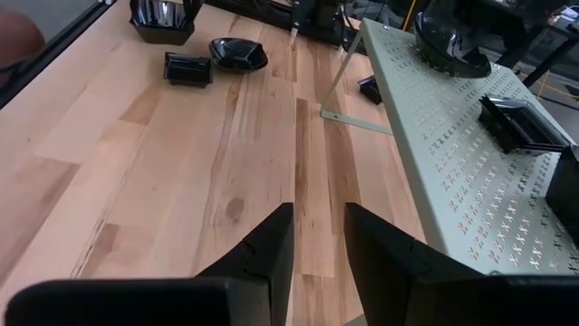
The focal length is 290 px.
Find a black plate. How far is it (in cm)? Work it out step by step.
Pixel: (238, 53)
Opposite edges: (212, 55), (266, 55)
Apparent size = 266 - 212 = 54 px
Physical size ≈ 8.7 cm
Distance from the camera = focal length × physical size / apparent size = 290 × 8.7 / 54 = 46.7 cm
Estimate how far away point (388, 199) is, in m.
0.389
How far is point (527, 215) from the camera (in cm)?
20.6
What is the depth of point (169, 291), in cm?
3.4
